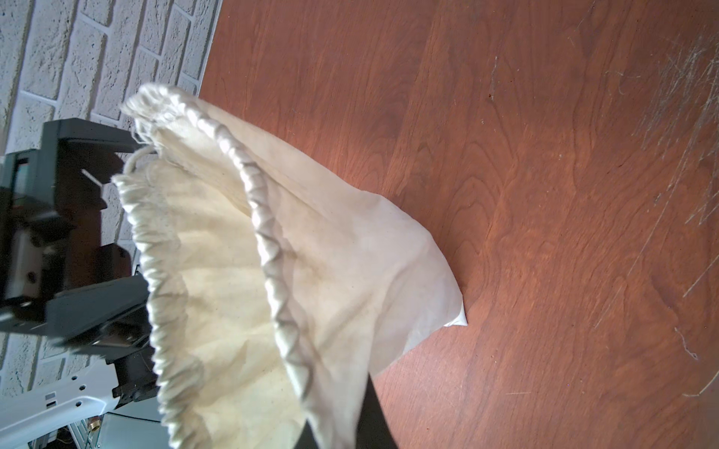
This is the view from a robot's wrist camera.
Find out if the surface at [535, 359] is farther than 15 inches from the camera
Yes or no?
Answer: no
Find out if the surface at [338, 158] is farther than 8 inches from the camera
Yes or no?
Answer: yes
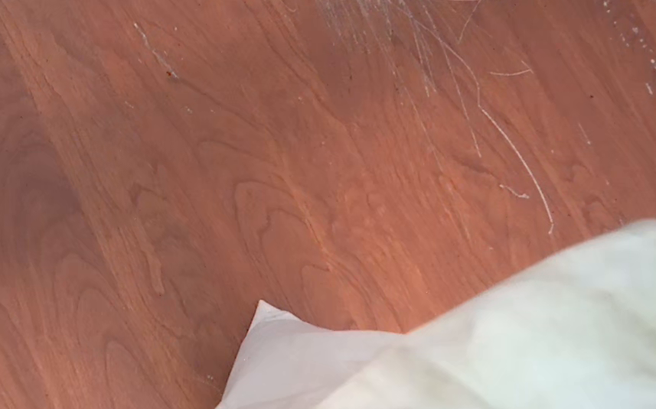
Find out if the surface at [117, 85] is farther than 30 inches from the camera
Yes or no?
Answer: no
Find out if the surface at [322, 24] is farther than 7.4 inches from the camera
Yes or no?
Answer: yes
